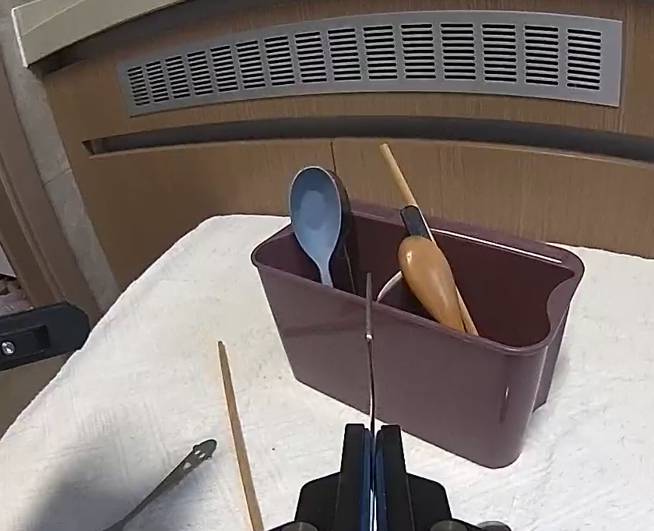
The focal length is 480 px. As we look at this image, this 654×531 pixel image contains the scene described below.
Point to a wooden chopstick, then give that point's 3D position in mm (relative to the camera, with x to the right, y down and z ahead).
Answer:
(237,430), at (-64, 113, 316)

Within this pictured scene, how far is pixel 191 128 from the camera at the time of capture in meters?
0.589

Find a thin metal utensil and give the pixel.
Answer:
(369, 348)

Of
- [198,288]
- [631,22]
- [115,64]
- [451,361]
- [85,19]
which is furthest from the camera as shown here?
[115,64]

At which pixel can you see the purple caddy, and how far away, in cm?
(434,377), 24.1 cm

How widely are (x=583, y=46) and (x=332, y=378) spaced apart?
0.339 metres

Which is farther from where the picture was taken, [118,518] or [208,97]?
[208,97]

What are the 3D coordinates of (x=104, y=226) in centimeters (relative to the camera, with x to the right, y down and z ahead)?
(-39.1, -7.6, 78.0)

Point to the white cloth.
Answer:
(621,409)

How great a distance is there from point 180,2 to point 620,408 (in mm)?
573

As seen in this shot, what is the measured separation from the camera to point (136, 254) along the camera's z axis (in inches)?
30.63

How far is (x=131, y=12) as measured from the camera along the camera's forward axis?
19.01 inches

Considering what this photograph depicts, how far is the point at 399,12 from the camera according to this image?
1.292 ft

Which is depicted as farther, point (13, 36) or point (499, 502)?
point (13, 36)

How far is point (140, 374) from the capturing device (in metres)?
0.380

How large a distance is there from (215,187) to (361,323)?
0.419 meters

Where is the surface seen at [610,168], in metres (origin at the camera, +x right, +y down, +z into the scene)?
(0.256, -0.095, 0.380)

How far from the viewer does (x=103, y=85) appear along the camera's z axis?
60.0 centimetres

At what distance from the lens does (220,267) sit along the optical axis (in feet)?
1.633

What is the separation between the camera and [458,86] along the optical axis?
40.9cm

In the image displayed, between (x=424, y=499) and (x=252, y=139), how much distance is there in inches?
20.59

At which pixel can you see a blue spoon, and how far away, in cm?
[317, 221], 32.2 cm
